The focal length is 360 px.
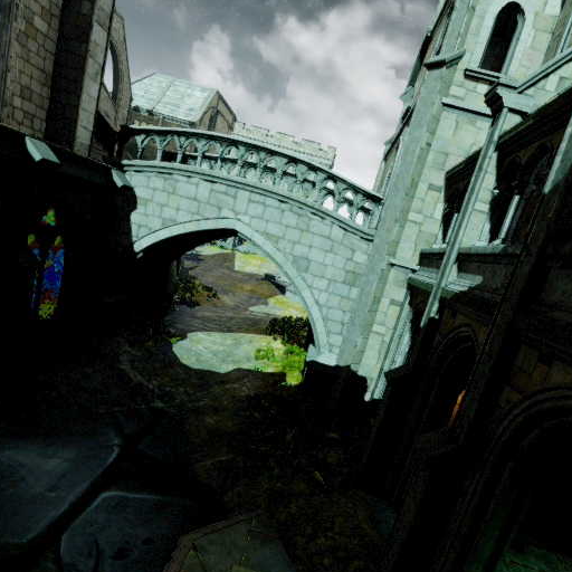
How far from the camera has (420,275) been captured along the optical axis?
1038 centimetres

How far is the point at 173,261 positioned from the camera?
1627 cm

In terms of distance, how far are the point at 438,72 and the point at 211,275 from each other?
27.7 meters

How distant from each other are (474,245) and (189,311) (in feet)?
54.3

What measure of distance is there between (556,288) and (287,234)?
8.34 meters

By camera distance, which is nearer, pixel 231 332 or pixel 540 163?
pixel 540 163

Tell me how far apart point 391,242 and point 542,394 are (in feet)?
24.0

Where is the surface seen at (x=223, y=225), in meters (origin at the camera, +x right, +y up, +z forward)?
(-2.03, 1.97, 12.02)

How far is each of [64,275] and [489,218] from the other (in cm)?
1207

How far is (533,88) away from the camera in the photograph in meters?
7.31

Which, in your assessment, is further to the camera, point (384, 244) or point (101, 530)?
point (384, 244)

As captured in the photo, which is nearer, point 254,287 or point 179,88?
point 254,287

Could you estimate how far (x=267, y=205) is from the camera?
38.8 ft

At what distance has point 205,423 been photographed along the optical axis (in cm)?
1022

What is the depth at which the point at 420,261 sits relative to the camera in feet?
36.6

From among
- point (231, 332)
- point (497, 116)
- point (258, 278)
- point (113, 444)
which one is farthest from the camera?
point (258, 278)

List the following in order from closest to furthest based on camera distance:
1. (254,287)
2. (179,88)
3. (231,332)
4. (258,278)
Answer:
(231,332), (254,287), (258,278), (179,88)

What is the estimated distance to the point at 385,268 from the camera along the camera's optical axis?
36.5 feet

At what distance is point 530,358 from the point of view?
4.46 m

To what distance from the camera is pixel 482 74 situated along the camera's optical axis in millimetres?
10353

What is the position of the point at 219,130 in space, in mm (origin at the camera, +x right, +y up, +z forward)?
(-9889, 23155, 55652)

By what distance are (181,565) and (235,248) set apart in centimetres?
4656

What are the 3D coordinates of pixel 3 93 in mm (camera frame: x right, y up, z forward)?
(-7935, 5387, 10720)
